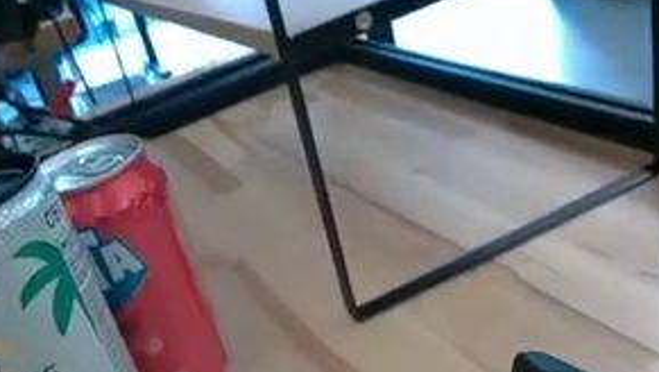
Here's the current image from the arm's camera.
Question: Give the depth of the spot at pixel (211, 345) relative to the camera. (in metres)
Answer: Around 0.344 m

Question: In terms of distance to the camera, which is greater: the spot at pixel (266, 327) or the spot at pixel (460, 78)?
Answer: The spot at pixel (460, 78)

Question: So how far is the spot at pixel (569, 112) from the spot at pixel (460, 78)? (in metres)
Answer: Around 0.135 m

